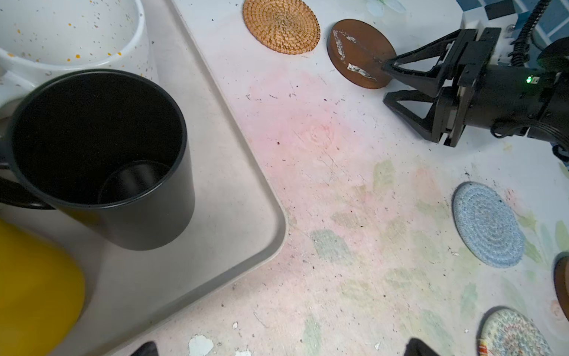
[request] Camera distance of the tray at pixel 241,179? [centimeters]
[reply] 25 cm.
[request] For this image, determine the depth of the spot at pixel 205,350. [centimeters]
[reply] 19 cm.
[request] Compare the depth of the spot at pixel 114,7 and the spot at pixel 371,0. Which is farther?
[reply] The spot at pixel 371,0.
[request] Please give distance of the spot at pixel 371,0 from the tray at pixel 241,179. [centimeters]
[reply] 40 cm.
